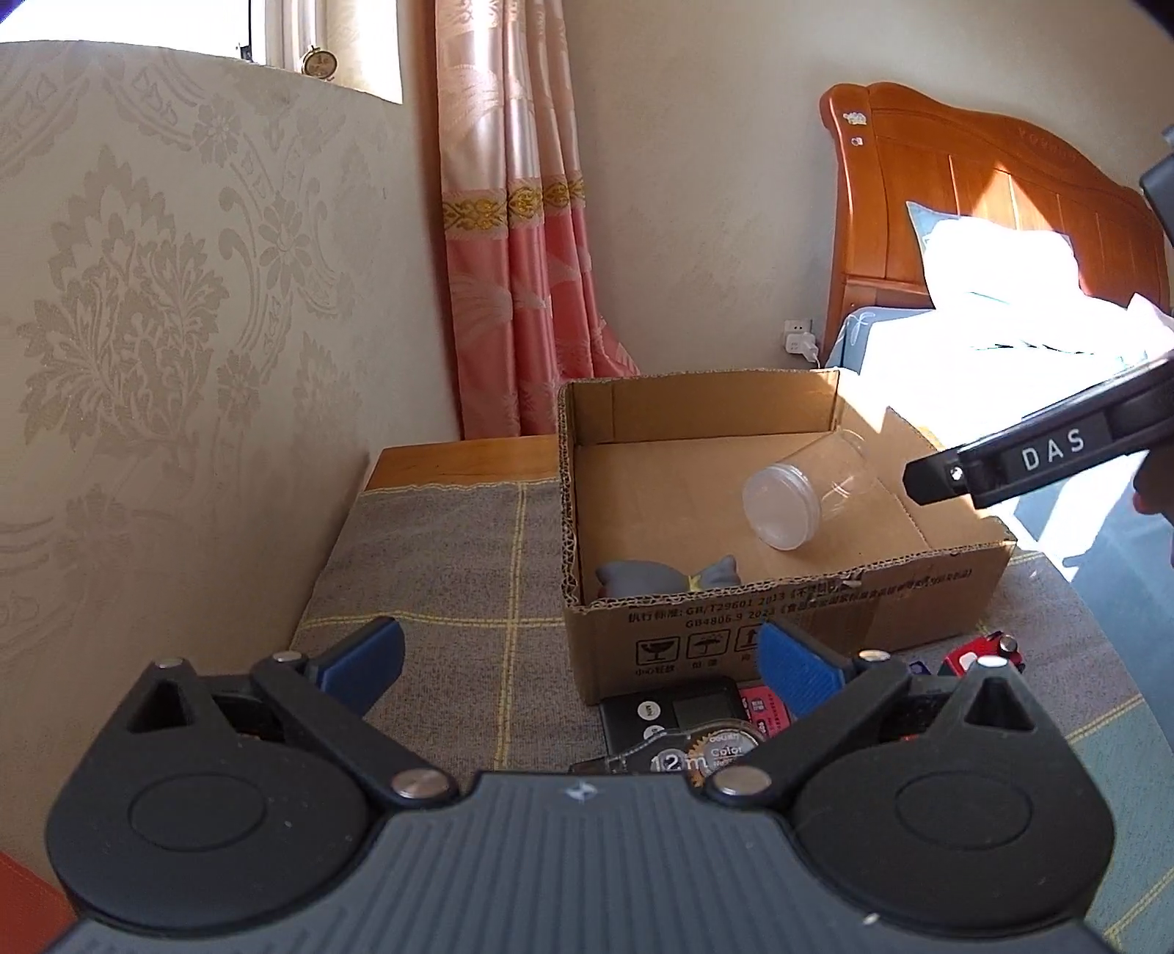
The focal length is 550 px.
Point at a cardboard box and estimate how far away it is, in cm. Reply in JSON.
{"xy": [658, 459], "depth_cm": 44.3}
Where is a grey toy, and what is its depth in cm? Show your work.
Position in the image: (621, 577)
Edges: (599, 581), (736, 568)
Size in the image = sqrt((736 - 599)**2 + (581 - 568)**2) = 138 px
Physical size ~ 7.2 cm
Depth = focal length * physical size / size in the image = 550 * 7.2 / 138 = 28.7 cm
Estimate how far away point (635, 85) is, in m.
1.084
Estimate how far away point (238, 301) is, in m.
0.268
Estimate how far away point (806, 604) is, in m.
0.238
